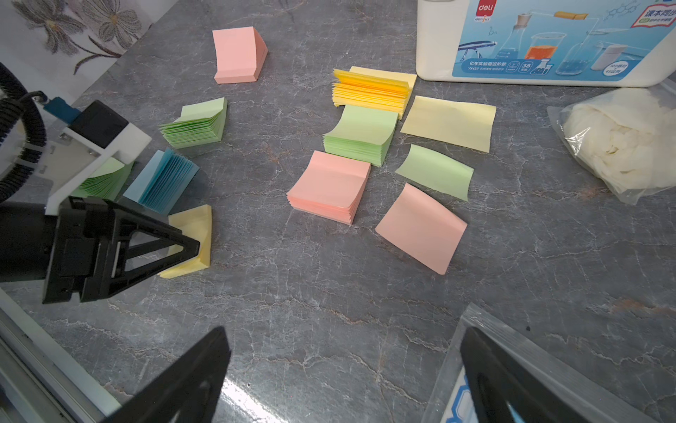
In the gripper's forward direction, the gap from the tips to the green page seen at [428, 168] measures 0.210m.
